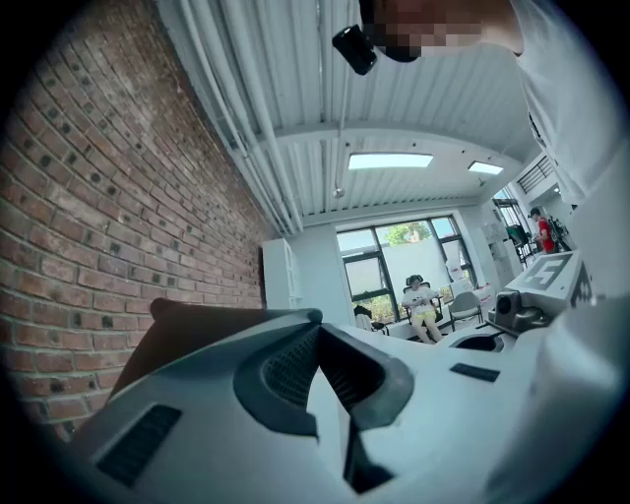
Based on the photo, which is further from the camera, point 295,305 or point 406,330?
point 406,330

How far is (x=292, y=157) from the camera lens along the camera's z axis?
173.8cm

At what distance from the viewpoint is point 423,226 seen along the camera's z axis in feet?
10.87

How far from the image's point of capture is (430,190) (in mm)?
2754

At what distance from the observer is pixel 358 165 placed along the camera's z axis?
1.59 m

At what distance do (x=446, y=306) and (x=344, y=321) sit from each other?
91.18 inches

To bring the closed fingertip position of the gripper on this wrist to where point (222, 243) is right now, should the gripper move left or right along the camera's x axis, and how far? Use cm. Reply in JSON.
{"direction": "left", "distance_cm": 69.0}

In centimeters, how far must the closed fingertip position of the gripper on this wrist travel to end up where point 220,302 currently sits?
98.0

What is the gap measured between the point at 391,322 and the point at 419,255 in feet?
5.50

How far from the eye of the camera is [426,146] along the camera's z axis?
65.73 inches

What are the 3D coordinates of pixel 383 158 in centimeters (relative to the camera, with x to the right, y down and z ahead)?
(78.0, -106.8, 149.6)

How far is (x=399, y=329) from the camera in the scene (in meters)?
2.36

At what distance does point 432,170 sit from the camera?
218.8 cm

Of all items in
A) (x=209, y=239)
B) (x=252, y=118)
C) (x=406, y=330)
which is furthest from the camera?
(x=406, y=330)

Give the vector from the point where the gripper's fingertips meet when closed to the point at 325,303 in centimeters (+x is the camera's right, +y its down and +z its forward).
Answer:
(14.7, 93.5, 250.6)

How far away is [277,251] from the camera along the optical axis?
160.5 centimetres

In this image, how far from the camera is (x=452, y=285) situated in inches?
105.60

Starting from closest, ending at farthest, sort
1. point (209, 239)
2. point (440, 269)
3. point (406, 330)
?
point (209, 239)
point (406, 330)
point (440, 269)

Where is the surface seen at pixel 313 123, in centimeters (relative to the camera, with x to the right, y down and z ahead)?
(-3.7, -139.5, 134.3)

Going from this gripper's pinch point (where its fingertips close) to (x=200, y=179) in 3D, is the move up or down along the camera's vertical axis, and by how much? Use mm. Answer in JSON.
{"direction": "up", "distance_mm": 503}

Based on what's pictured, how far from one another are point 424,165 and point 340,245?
85.85 inches

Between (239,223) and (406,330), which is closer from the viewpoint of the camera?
(239,223)

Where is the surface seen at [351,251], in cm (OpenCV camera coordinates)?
(77.0, 3.8, 320.1)

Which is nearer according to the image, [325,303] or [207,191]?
[207,191]

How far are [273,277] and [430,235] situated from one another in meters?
3.82

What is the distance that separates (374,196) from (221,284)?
3001 millimetres

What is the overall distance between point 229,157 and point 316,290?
2402 mm
